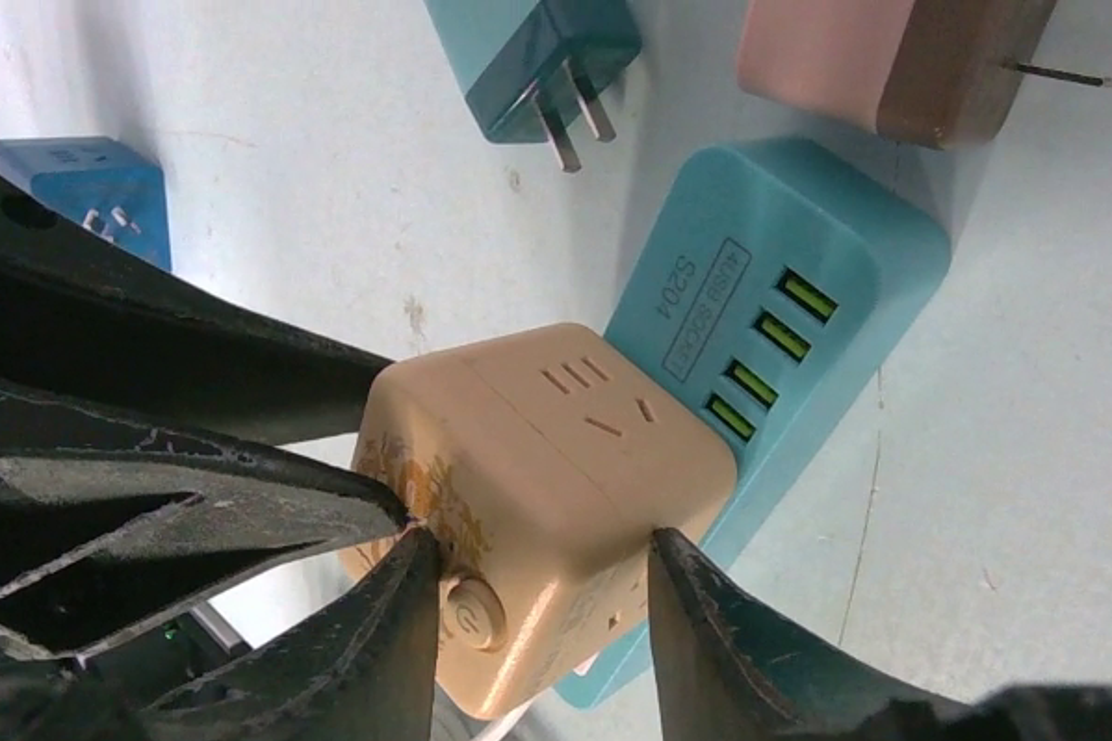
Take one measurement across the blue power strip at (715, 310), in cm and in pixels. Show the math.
True size: about 5.4 cm
Edges: (641, 255), (847, 408)
Size in pixels = sqrt((847 - 641)^2 + (408 - 255)^2) = 257 px
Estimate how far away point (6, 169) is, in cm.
37.8
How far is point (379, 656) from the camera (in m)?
0.091
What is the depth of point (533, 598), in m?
0.137
